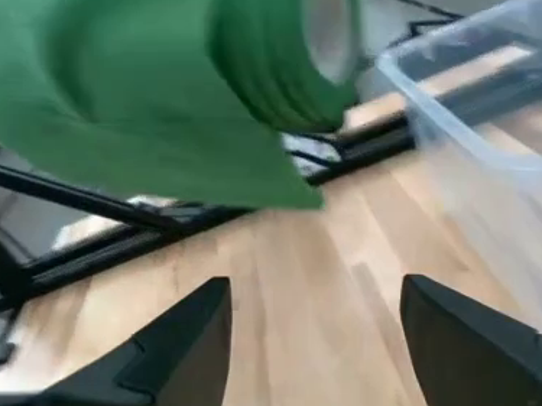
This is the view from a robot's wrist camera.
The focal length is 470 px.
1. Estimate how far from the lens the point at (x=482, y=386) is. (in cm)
7 cm.
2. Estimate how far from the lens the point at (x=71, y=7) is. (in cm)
10 cm.
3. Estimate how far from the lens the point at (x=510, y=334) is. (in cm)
7 cm.
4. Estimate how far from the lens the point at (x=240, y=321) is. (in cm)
43 cm.
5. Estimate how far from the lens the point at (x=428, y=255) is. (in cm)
41 cm.
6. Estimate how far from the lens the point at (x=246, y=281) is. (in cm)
48 cm.
